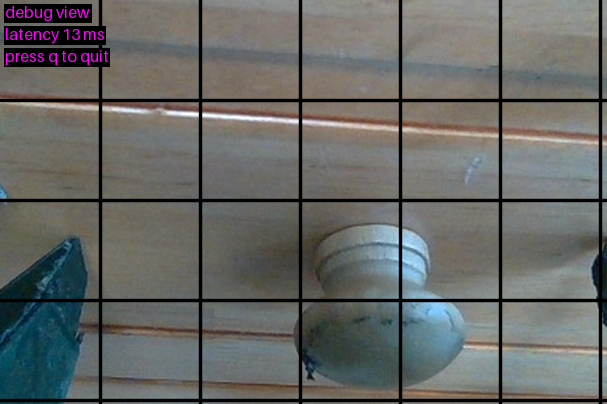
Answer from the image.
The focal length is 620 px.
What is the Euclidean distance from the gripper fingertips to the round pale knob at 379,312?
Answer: 0.7in.
